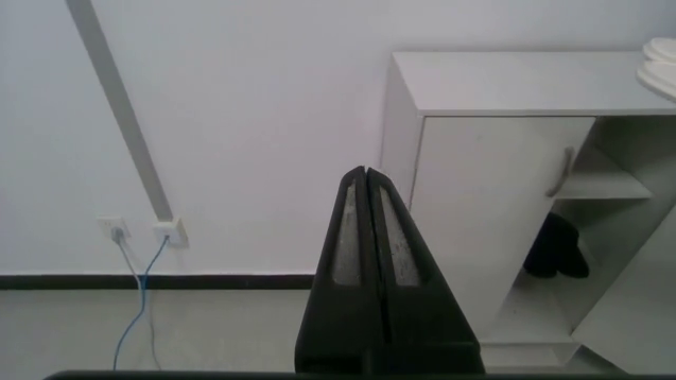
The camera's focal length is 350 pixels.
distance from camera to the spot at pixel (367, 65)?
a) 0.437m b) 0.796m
b) 0.796m
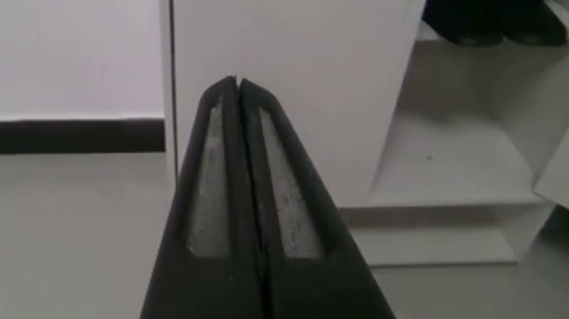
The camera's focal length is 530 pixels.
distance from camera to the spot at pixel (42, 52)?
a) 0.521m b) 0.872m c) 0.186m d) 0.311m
b) 0.872m
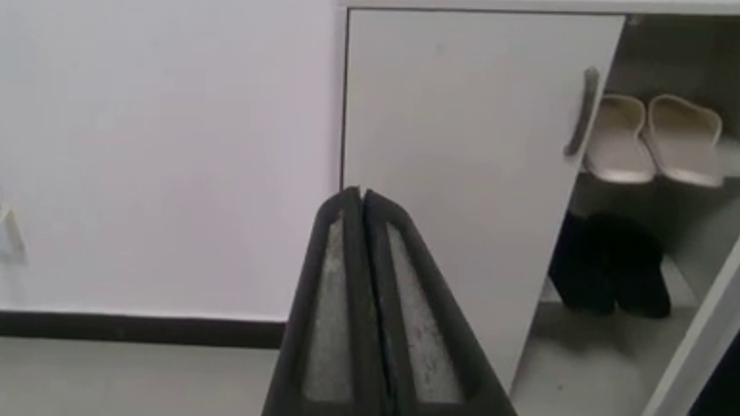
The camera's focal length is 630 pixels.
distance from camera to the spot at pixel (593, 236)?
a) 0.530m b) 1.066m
b) 1.066m
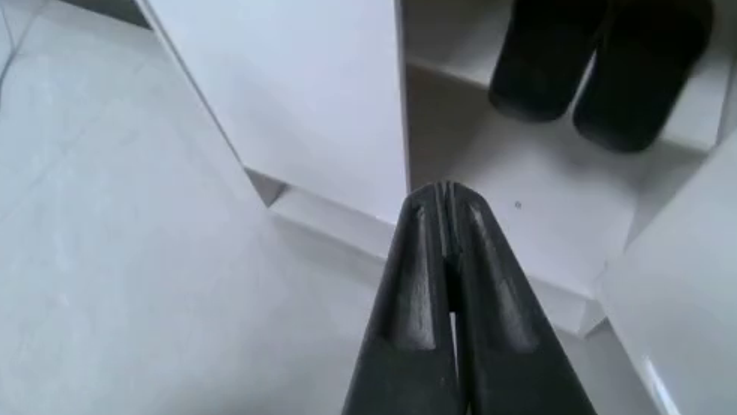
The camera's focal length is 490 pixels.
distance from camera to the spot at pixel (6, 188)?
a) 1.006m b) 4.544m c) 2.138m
a) 1.006m
